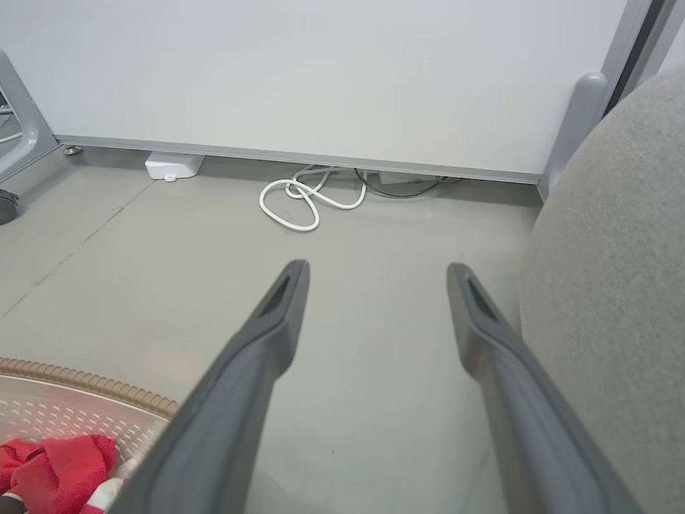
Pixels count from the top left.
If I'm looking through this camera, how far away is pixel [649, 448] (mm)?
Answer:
Around 121 millimeters.
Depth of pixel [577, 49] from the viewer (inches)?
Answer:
Around 16.3 inches.
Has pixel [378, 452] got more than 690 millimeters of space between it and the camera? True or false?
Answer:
False.
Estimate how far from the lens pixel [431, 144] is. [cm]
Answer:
Around 55.5 centimeters.
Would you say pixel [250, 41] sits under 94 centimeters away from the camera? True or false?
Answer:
True.
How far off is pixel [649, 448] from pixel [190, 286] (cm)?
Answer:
Around 53.2 centimeters.
